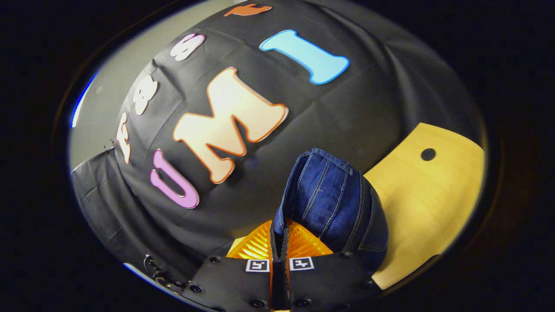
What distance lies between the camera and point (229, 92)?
1.028 ft

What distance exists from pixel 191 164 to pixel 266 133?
26.2cm

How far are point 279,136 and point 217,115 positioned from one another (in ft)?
0.611

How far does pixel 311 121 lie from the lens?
0.375 meters

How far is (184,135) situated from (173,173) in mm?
164

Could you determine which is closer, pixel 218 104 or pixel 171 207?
pixel 218 104

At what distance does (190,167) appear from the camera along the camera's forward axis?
0.388 metres

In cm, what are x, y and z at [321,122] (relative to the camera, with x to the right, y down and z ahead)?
(12.7, -12.3, 37.9)

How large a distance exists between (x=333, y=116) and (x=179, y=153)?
1.635ft

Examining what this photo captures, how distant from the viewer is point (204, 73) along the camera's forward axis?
0.279 m

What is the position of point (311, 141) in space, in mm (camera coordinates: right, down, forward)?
(98, -58, 397)

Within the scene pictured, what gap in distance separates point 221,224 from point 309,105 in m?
0.626

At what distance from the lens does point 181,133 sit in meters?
0.334

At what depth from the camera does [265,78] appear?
1.017 feet

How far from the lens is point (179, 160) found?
37.4 cm

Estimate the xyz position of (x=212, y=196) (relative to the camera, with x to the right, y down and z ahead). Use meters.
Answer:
(-0.238, 0.153, 0.448)

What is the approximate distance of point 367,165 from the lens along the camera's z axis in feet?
1.418

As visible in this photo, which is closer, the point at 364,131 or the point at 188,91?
the point at 188,91

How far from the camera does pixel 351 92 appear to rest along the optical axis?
35.8 cm

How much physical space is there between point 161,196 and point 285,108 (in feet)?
2.064
